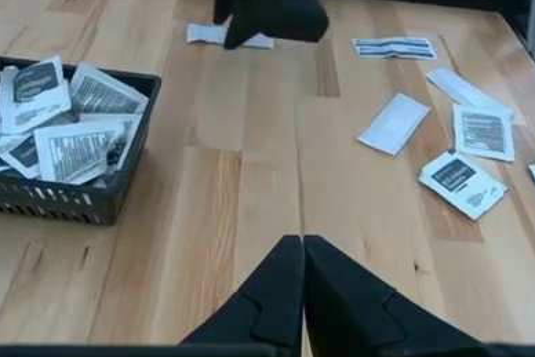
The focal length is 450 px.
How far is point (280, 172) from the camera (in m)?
0.344
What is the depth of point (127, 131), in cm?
31.0
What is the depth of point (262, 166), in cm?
34.8
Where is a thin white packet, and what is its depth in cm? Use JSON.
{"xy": [461, 182], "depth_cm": 35.1}
